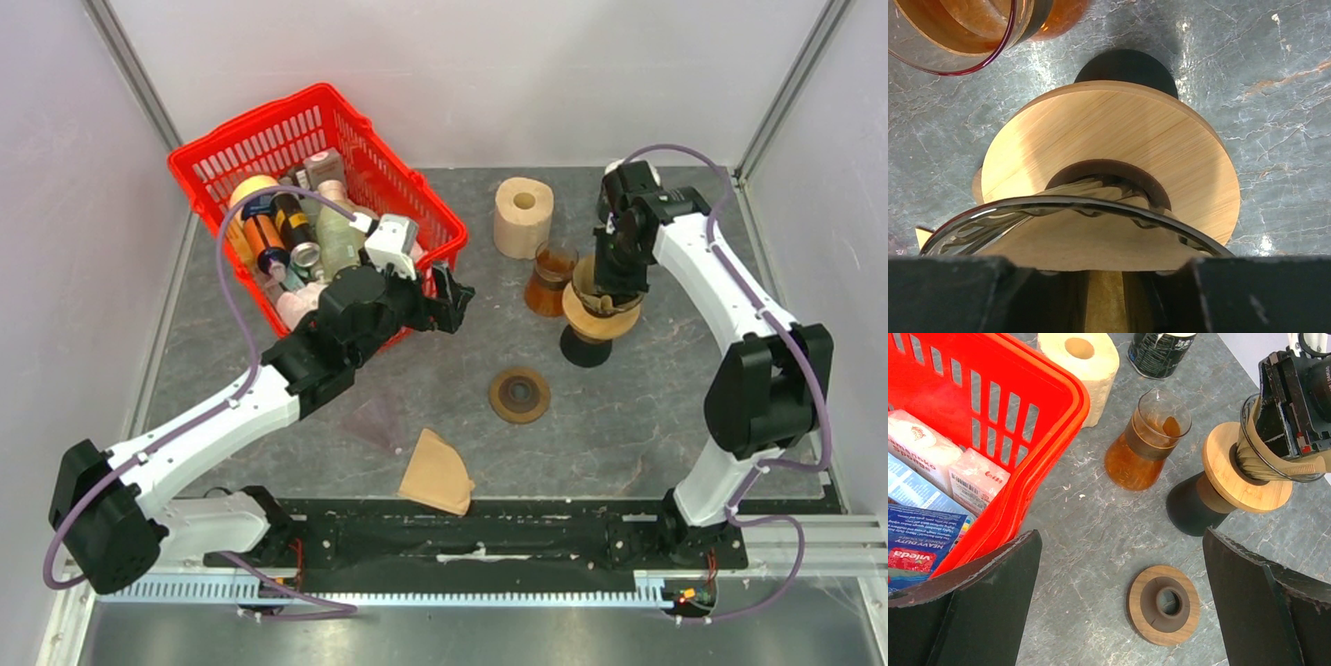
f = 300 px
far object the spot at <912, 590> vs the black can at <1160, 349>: the black can at <1160, 349>
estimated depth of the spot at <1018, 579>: 0.118 m
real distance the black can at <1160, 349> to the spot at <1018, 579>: 0.503 m
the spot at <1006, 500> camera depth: 0.146 m
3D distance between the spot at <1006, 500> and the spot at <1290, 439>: 0.257 m
